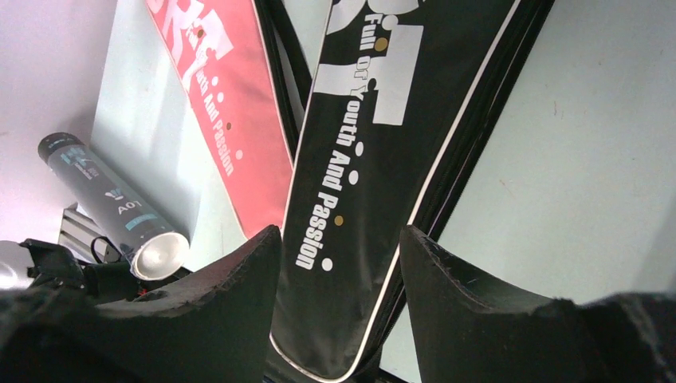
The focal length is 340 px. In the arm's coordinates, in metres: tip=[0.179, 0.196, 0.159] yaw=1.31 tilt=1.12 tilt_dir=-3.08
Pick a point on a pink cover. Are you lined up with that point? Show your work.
Pink cover: at (210, 28)
Spot straight below the gripper: (446, 235)
Error right in the picture ≈ -0.266 m
Error up in the picture ≈ 0.258 m
Picture right, in the arm's axes = (cos(yaw), sin(yaw)) = (cos(1.31), sin(1.31)) = (0.258, 0.966)
Picture up, in the arm's axes = (-sin(yaw), cos(yaw)) = (-0.966, 0.258)
Move = error right × picture right + error up × picture up = -0.266 × (0.258, 0.966) + 0.258 × (-0.966, 0.258) = (-0.318, -0.190) m
New position = tip + move = (0.179, 0.196) + (-0.318, -0.190) = (-0.139, 0.006) m
Length of the move = √((-0.318)² + (-0.190)²) = 0.370 m
Lined up (within 0.02 m)? 0.370 ≥ 0.02, so no
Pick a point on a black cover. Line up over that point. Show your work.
Black cover: at (421, 60)
Spot straight below the gripper: (446, 235)
Error right in the picture ≈ -0.002 m
Error up in the picture ≈ 0.136 m
Picture right, in the arm's axes = (cos(yaw), sin(yaw)) = (cos(1.31), sin(1.31)) = (0.258, 0.966)
Picture up, in the arm's axes = (-sin(yaw), cos(yaw)) = (-0.966, 0.258)
Move = error right × picture right + error up × picture up = -0.002 × (0.258, 0.966) + 0.136 × (-0.966, 0.258) = (-0.132, 0.033) m
New position = tip + move = (0.179, 0.196) + (-0.132, 0.033) = (0.047, 0.229) m
Length of the move = √((-0.132)² + 0.033²) = 0.136 m
Lined up before the move (within 0.02 m)? 0.136 ≥ 0.02, so no
